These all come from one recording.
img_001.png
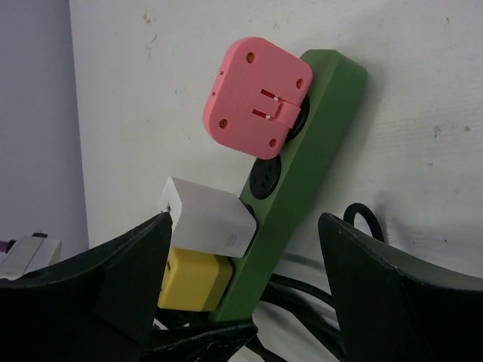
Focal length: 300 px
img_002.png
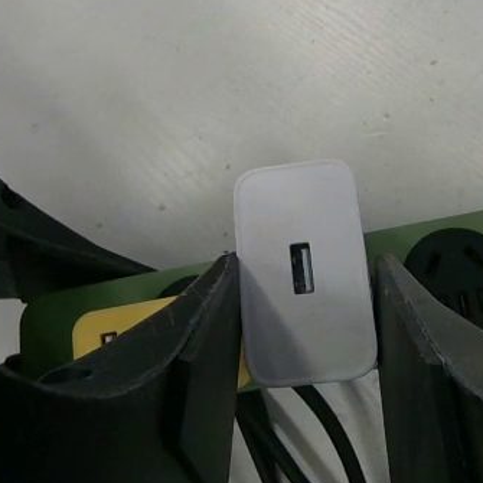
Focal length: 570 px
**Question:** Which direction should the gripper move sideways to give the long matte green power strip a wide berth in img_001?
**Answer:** left

